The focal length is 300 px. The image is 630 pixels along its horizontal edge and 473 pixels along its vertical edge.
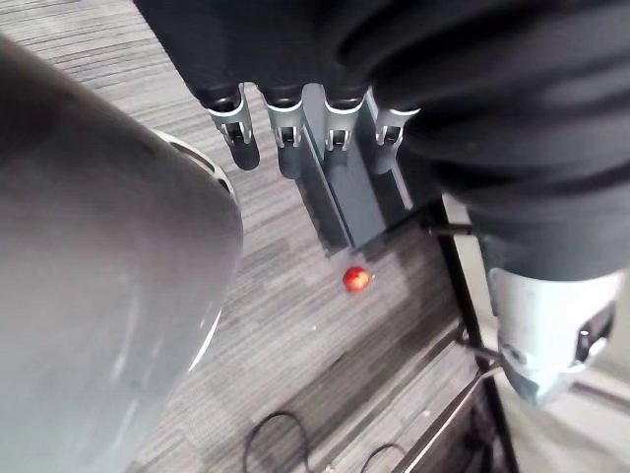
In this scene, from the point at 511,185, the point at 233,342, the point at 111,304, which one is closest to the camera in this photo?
the point at 511,185

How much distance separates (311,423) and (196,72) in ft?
2.655

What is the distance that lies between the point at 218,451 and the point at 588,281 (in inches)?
29.46

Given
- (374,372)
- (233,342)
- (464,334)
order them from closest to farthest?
(233,342)
(374,372)
(464,334)

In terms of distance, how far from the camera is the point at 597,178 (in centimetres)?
5.5

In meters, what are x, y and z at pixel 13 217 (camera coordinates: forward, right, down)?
(0.063, -0.066, -0.006)

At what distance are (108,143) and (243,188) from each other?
0.570 meters

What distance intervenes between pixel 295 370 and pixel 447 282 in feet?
1.801

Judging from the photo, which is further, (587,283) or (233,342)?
(233,342)

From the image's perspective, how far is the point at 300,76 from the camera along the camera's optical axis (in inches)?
3.23

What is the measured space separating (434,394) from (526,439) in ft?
1.426

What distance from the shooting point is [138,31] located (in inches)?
19.98

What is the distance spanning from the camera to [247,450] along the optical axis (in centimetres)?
65.5

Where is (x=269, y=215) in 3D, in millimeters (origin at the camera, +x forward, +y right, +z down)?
(668, -125, -67)

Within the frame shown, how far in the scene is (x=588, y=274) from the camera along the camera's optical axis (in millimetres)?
72

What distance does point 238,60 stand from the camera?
7.8cm

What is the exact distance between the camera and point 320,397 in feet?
2.441

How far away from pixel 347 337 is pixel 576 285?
2.432 feet

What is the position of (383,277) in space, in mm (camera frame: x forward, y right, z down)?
(832, 162, 89)

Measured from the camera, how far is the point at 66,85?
0.276 ft

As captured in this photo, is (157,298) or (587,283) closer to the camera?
(587,283)

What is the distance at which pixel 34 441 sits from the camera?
0.224 feet

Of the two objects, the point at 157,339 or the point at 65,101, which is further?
the point at 157,339
